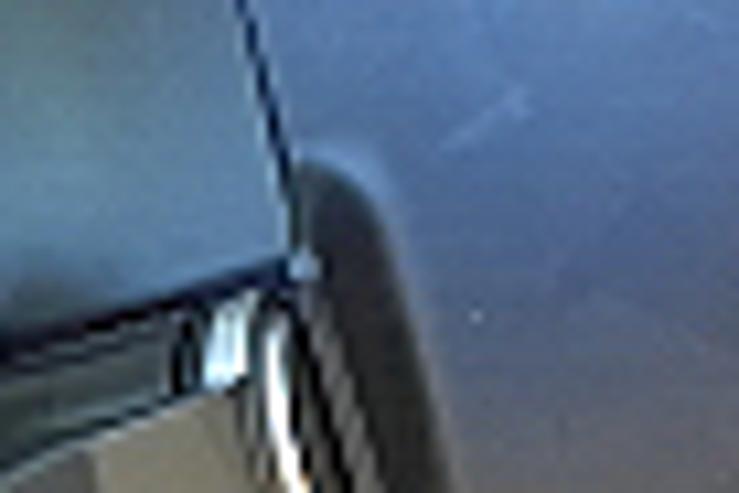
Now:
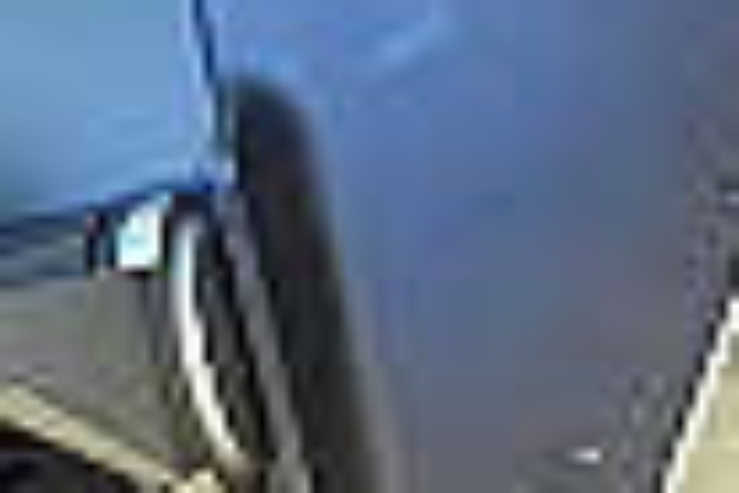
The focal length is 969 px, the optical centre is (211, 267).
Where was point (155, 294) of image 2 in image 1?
[248, 410]
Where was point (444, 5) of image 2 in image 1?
[517, 84]
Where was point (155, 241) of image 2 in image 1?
[242, 349]
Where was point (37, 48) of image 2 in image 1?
[100, 133]
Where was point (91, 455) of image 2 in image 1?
out of view
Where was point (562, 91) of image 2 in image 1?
[646, 170]
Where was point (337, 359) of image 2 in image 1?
[428, 452]
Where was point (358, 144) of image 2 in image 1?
[437, 231]
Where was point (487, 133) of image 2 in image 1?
[570, 216]
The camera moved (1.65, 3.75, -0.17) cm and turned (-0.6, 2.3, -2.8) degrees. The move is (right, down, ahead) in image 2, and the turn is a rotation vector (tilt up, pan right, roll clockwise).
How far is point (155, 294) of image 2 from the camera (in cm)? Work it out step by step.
Same point in image 1: (248, 410)
Lens distortion: small
Corrected for the turn = (248, 410) rotated by (0.6, -2.3, 2.8) degrees = (202, 400)
Shift in y = 400 − 294 = 106 px
Pixels from centre = 400 − 267 = 133 px
Depth = (focal length × move down − pixels from centre × move ahead) ÷ shift = (969 × 3.75 − 133 × (-0.17)) ÷ 106 = (3633.75 − (-22.61)) ÷ 106 = 3656.36 ÷ 106 = 34.5 cm
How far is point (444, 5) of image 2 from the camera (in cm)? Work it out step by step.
Same point in image 1: (517, 84)
Lens distortion: small
Corrected for the turn = (517, 84) rotated by (0.6, -2.3, 2.8) degrees = (484, 90)
Shift in y = 90 − 5 = 85 px
Pixels from centre = 90 − 267 = -177 px
Depth = (focal length × move down − pixels from centre × move ahead) ÷ shift = (969 × 3.75 − (-177) × (-0.17)) ÷ 85 = (3633.75 − 30.09) ÷ 85 = 3603.66 ÷ 85 = 42.4 cm
